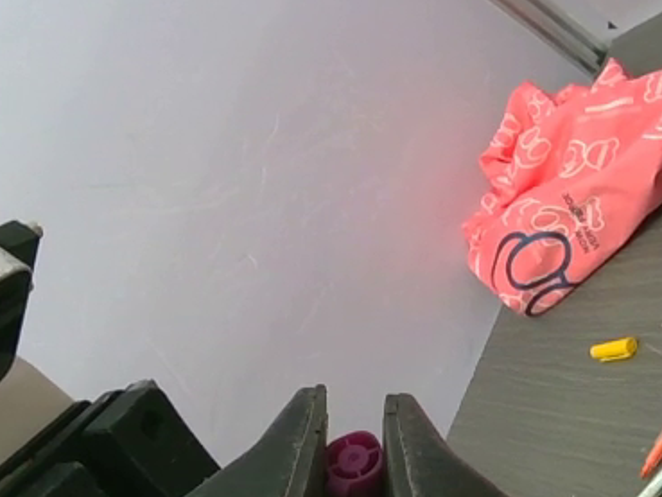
What distance is point [600, 65] from the camera at, in cm? Round it.

82 cm

Does the camera see point [553, 496] at a greater distance than point [304, 8]? Yes or no?

no

What distance separates point [375, 203] from the camera, in cm? Round it.

81 cm

need distance point [600, 65] to point [553, 496]
I need it in cm. Round it.

52 cm

Estimate the camera's range to point [426, 241]. I need it in cm. Round it.

83 cm

How far does point [566, 402] sit from point [426, 241], in cm? Round it.

32 cm

Distance of point [566, 402] from the lens, in cm? Round it.

55 cm

